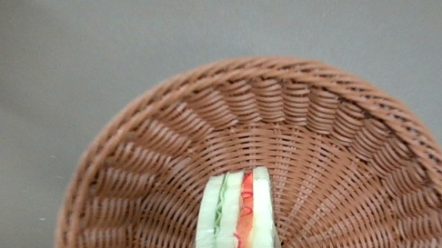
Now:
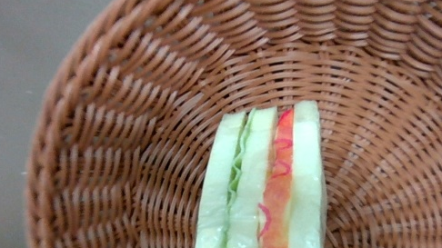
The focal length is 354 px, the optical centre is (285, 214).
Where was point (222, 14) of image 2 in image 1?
[206, 107]
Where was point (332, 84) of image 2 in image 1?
[283, 151]
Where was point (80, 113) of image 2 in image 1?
[102, 174]
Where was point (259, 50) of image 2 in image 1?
[231, 127]
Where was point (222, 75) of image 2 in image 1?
[204, 145]
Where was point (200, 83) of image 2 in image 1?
[188, 150]
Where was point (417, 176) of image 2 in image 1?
[347, 214]
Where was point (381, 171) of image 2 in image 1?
[321, 211]
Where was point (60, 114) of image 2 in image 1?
[90, 176]
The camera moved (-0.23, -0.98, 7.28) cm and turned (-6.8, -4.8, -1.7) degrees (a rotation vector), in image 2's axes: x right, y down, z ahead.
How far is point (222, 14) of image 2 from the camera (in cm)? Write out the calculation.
In image 1: (206, 107)
Lens distortion: small
With the camera's turn undone = (206, 107) rotated by (6.8, 4.8, 1.7) degrees = (238, 59)
Shift in y = 59 - 14 = 45 px
Pixels from centre = 59 - 214 = -155 px
Depth = (focal length * move down - pixels from centre * move ahead) / shift = (354 * (-0.98) - (-155) * 7.28) / 45 = (-346.92 - (-1128.4)) / 45 = 781.48 / 45 = 17.4 cm
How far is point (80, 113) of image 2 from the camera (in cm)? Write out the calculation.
In image 1: (102, 174)
Lens distortion: small
With the camera's turn undone = (102, 174) rotated by (6.8, 4.8, 1.7) degrees = (137, 128)
Shift in x = 137 - 80 = 57 px
Pixels from centre = 137 - 285 = -148 px
Depth = (focal length * move right - pixels from centre * move ahead) / shift = (354 * (-0.23) - (-148) * 7.28) / 57 = (-81.42 - (-1077.44)) / 57 = 996.02 / 57 = 17.5 cm
